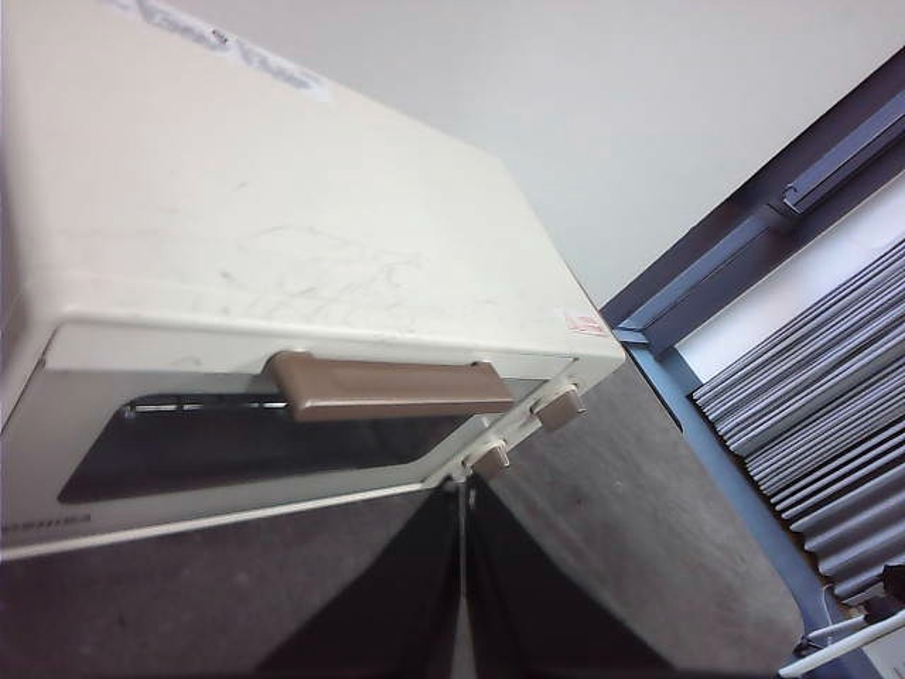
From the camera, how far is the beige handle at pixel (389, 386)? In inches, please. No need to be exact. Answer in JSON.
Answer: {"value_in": 11}
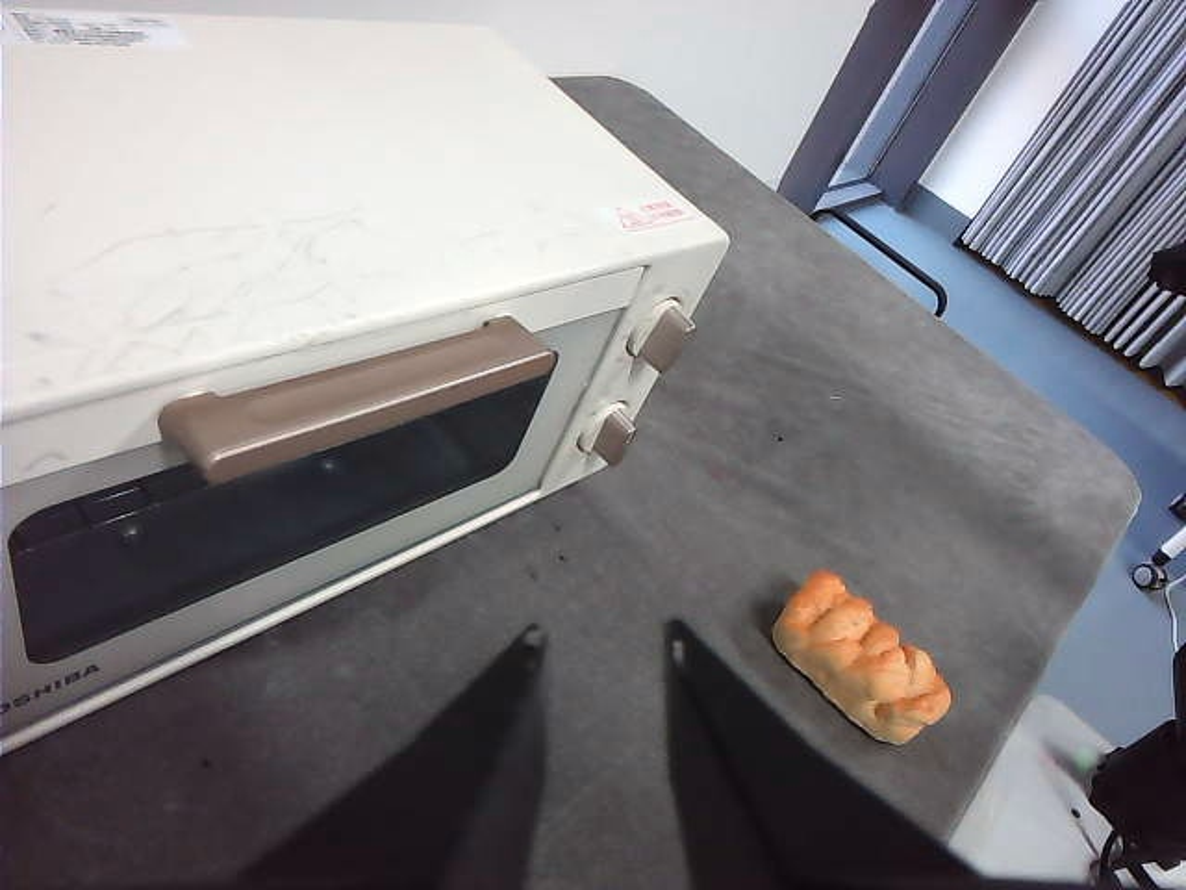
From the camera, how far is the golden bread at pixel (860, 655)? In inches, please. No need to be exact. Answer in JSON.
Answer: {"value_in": 19}
